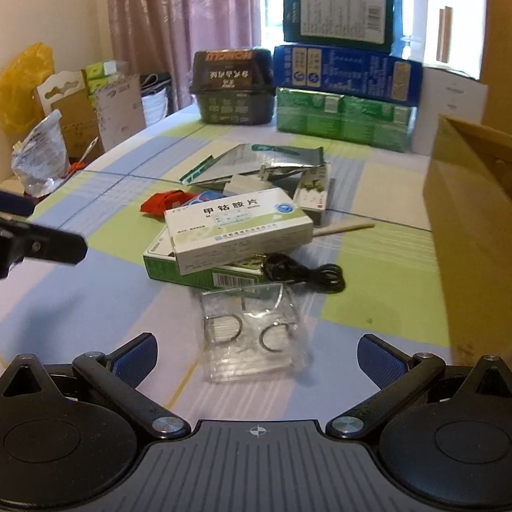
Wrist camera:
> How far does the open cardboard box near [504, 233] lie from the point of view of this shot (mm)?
155
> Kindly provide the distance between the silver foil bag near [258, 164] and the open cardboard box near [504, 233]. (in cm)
27
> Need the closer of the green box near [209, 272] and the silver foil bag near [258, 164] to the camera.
green box
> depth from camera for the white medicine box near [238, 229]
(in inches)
10
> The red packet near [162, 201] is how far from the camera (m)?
0.36
